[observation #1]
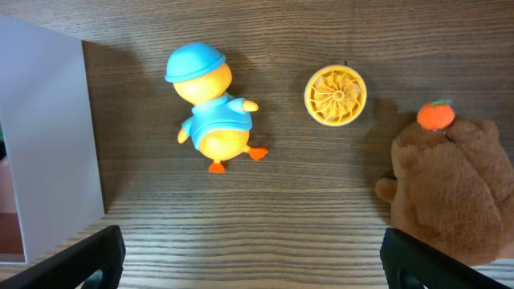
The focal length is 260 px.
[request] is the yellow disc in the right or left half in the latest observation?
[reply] right
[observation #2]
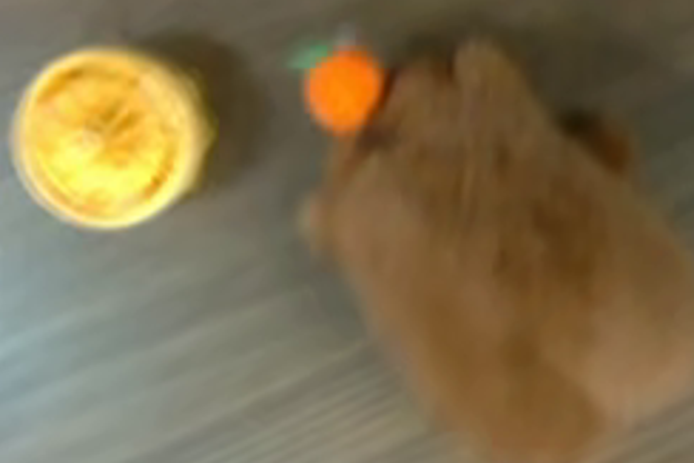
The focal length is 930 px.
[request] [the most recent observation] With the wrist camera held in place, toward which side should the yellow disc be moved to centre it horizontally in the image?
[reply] right
